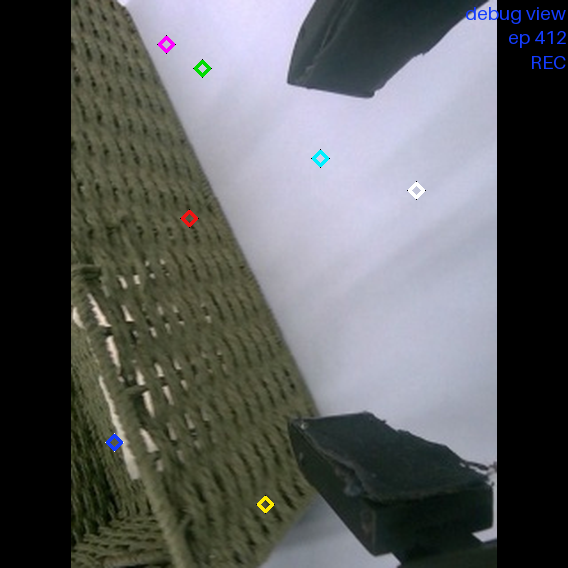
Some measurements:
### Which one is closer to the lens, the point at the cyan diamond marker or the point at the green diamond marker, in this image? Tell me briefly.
The point at the cyan diamond marker is closer.

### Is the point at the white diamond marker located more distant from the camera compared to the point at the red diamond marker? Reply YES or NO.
NO.

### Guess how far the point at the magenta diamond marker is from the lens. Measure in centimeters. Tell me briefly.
Estimated at 28.3 cm.

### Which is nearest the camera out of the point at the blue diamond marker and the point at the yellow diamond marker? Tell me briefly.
The point at the yellow diamond marker is nearer the lens.

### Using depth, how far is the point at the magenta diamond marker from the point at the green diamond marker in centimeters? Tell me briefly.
My estimate is 4.5 cm.

